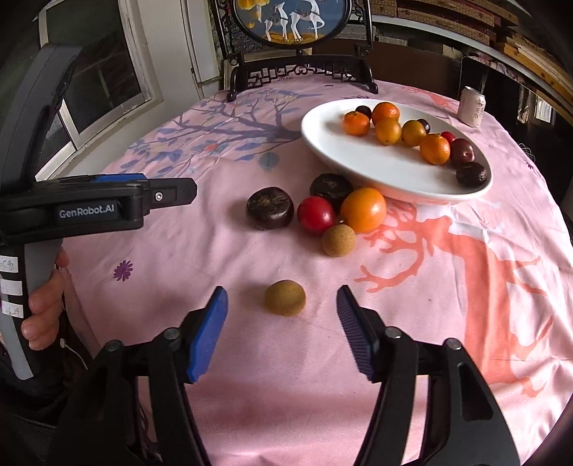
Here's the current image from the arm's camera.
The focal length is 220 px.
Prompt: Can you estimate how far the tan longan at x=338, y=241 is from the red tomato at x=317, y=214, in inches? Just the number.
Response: 1.1

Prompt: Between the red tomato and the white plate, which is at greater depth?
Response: white plate

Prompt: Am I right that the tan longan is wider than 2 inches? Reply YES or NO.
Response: NO.

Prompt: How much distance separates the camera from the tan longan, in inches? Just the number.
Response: 5.9

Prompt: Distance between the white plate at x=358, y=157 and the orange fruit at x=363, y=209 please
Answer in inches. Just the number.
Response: 4.3

